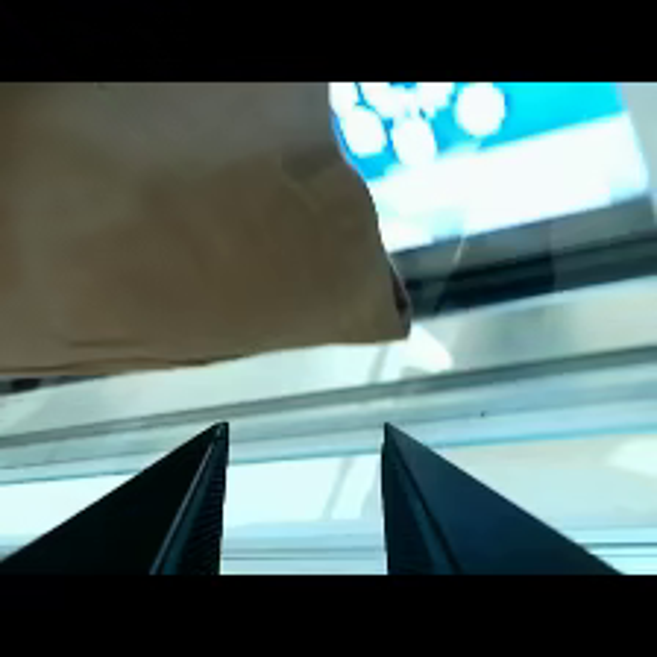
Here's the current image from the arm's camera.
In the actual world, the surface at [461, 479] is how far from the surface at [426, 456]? 1.4cm
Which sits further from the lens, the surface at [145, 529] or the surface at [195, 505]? The surface at [195, 505]
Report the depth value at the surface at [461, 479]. 13.1cm
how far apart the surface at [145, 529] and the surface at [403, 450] 6.2cm
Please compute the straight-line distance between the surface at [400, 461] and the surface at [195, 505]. 4.4cm
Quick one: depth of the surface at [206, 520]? 14.4cm
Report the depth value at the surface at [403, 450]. 14.7cm
